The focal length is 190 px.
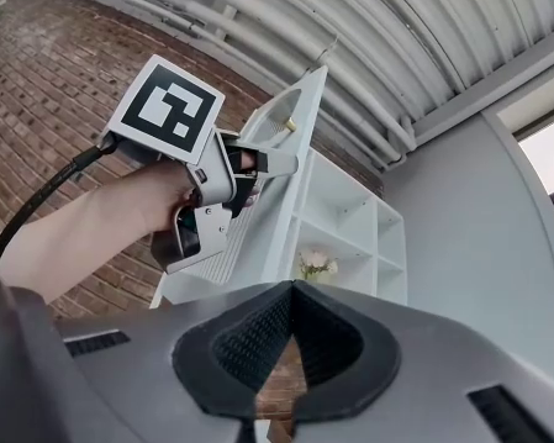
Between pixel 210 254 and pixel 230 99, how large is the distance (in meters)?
1.122

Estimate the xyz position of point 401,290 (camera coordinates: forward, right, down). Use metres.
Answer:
(0.816, 0.613, 0.370)

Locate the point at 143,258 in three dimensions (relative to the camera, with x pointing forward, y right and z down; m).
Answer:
(0.608, -0.477, 0.146)

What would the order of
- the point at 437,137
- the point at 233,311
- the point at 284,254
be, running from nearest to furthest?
the point at 233,311 → the point at 284,254 → the point at 437,137

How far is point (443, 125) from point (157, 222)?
1859 millimetres

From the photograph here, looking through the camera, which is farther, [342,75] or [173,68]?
[342,75]

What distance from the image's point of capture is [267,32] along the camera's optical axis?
0.961 meters

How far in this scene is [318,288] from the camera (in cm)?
10.4

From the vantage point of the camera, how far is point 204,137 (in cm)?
11.9

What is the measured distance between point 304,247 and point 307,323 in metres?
0.723

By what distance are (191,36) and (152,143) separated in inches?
62.67

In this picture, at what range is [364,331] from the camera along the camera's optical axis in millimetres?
61

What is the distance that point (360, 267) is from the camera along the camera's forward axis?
77.1 cm

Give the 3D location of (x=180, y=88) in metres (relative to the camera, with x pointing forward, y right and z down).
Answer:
(0.103, -0.070, -0.090)

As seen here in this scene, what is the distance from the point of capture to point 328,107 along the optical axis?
3.891 ft

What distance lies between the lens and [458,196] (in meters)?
0.930

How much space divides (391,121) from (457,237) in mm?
893

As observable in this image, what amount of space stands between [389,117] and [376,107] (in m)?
0.126

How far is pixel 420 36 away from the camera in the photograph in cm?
68.4

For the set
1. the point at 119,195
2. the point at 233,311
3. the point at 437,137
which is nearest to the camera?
the point at 233,311

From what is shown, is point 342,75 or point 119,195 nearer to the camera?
point 119,195

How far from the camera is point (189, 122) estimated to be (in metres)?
0.111

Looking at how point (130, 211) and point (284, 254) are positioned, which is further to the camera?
point (284, 254)
